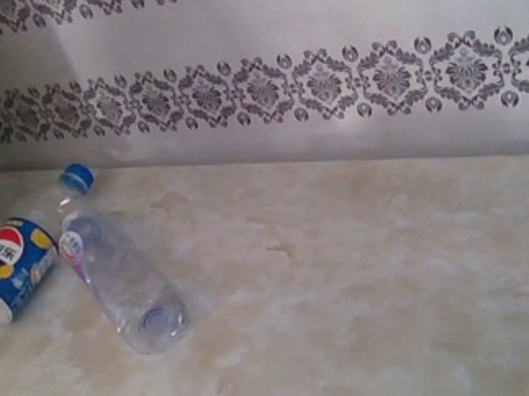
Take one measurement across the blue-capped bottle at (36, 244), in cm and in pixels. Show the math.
Actual size ≈ 5.2 cm
Edges: (5, 224), (54, 256)
Size in the image = sqrt((54 - 5)^2 + (256 - 224)^2) = 59 px
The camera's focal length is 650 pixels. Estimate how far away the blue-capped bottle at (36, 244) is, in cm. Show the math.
Distance from the camera = focal length * actual size / size in the image = 650 * 5.2 / 59 = 57.3 cm
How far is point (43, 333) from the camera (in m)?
0.547
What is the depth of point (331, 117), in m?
0.582
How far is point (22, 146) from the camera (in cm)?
77.0
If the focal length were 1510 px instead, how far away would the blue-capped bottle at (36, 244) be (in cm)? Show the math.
Distance from the camera = focal length * actual size / size in the image = 1510 * 5.2 / 59 = 133.1 cm
